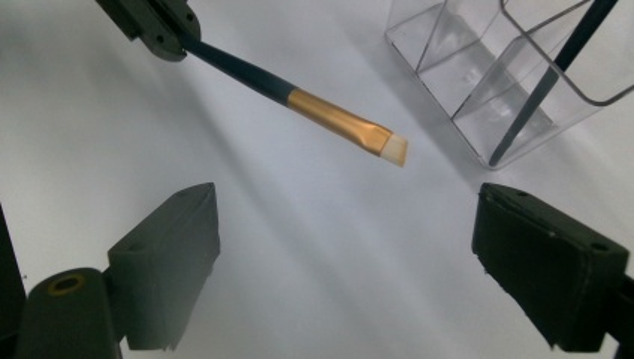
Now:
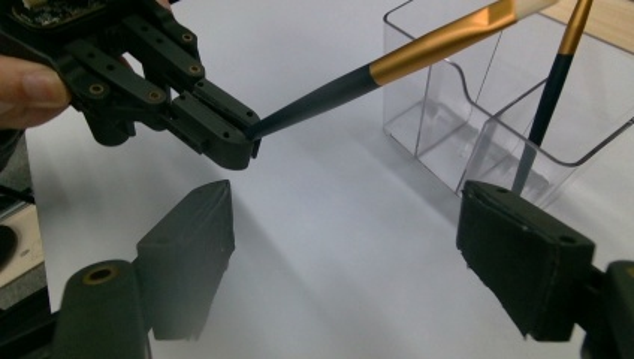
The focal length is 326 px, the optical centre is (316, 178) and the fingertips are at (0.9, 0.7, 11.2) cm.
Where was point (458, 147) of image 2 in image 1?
[464, 68]
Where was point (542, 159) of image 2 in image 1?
[564, 91]
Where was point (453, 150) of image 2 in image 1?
[458, 70]
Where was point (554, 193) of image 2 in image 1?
[556, 136]
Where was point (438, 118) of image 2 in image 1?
[450, 32]
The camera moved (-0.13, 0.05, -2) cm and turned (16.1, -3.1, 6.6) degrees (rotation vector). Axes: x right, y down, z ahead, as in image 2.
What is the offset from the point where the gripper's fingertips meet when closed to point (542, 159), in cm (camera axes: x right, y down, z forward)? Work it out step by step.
Match in image 1: (564, 91)
Lens distortion: small
Corrected for the turn = (564, 91) rotated by (-16.1, 3.1, -6.6) degrees = (574, 154)
Disparity in x = 574 − 542 = 32 px
Pixels from centre = 574 − 316 = 258 px
Depth = (focal length × move right − pixels from centre × move ahead) / disparity = (326 × (-0.13) − 258 × (-2)) / 32 = (-42.38 − (-516)) / 32 = 473.62 / 32 = 14.8 cm
Right of the camera = (x − centre x) × depth / focal length = (542 − 316) × 14.8 / 326 = 10.3 cm
Down from the camera = (y − centre y) × depth / focal length = (159 − 178) × 14.8 / 326 = -0.9 cm
Offset = (right, down, depth) − fingertips = (10.3, -0.9, 14.8) − (0.9, 0.7, 11.2) = (9.4, -1.6, 3.6) cm
Between the fingers? no
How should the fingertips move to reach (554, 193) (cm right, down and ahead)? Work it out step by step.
Match in image 1: (556, 136)
Lens distortion: small
Corrected for the turn = (556, 136) rotated by (-16.1, 3.1, -6.6) degrees = (581, 199)
Disparity in x = 581 − 554 = 27 px
Pixels from centre = 581 − 316 = 265 px
Depth = (focal length × move right − pixels from centre × move ahead) / disparity = (326 × (-0.13) − 265 × (-2)) / 27 = (-42.38 − (-530)) / 27 = 487.62 / 27 = 18.1 cm
Right of the camera = (x − centre x) × depth / focal length = (554 − 316) × 18.1 / 326 = 13.2 cm
Down from the camera = (y − centre y) × depth / focal length = (193 − 178) × 18.1 / 326 = 0.8 cm
Offset = (right, down, depth) − fingertips = (13.2, 0.8, 18.1) − (0.9, 0.7, 11.2) = (12.3, 0.1, 6.9) cm
Between the fingers? no
